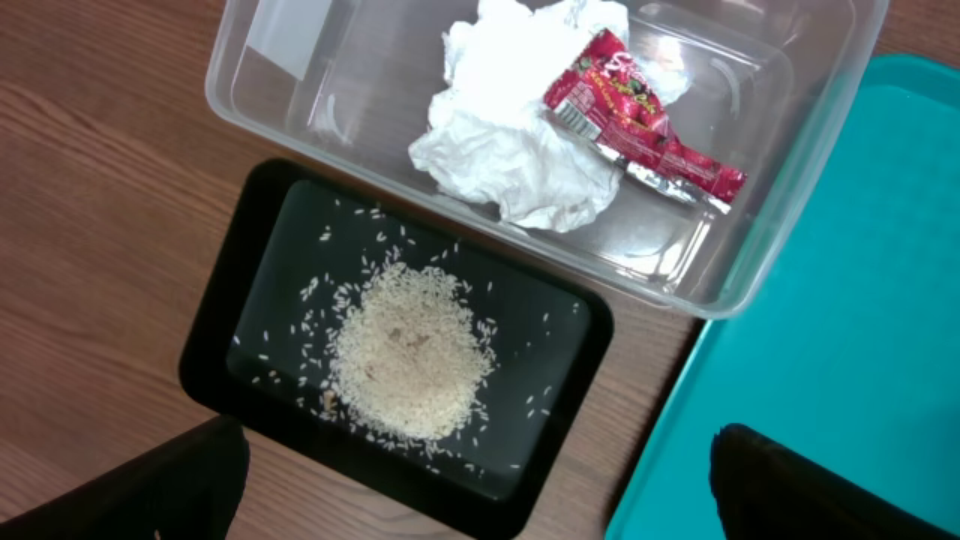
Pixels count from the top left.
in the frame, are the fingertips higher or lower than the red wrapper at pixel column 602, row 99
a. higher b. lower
b. lower
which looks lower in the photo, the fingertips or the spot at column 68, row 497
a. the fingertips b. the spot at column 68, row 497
b. the spot at column 68, row 497
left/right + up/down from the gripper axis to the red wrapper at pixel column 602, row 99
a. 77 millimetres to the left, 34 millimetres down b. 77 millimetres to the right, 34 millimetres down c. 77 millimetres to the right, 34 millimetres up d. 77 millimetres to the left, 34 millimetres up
c. 77 millimetres to the right, 34 millimetres up
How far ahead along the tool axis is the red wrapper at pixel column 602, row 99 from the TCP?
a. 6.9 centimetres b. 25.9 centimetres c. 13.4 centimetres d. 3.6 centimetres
b. 25.9 centimetres
